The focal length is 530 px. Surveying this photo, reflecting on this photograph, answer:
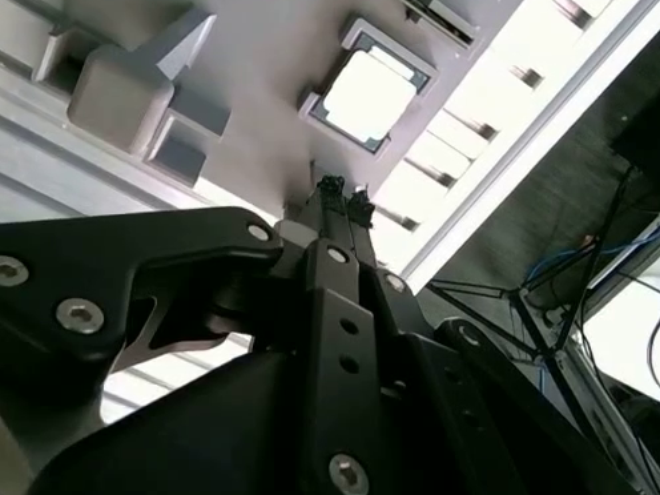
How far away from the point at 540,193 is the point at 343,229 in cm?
130.3

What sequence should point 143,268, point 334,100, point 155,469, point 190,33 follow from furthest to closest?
point 334,100 → point 190,33 → point 143,268 → point 155,469

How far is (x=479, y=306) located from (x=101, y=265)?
1418 millimetres

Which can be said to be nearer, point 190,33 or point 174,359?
point 190,33

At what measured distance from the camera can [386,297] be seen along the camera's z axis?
11.9 centimetres

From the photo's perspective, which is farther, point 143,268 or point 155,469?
point 143,268

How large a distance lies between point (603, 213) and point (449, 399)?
146.1cm

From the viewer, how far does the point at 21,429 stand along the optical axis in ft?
0.210

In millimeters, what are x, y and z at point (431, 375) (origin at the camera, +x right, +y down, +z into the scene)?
(17, 22, 90)

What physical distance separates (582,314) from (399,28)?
1217 millimetres

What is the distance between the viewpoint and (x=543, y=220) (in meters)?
1.386

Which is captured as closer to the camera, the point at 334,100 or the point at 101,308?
the point at 101,308

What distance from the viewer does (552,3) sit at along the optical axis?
307 mm

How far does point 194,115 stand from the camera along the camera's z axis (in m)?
0.293

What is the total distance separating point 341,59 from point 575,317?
1.034 meters

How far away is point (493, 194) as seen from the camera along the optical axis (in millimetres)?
368

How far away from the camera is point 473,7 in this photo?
0.975ft

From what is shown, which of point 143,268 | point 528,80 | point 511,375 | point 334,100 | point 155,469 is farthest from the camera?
point 528,80

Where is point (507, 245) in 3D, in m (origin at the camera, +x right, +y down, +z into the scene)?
(0.466, -0.005, 1.426)

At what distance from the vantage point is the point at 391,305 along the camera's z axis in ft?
0.384

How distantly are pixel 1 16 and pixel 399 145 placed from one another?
24.9 centimetres

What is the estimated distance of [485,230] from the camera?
1397 millimetres

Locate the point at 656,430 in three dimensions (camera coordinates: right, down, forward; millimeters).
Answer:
(1030, 579, 1718)
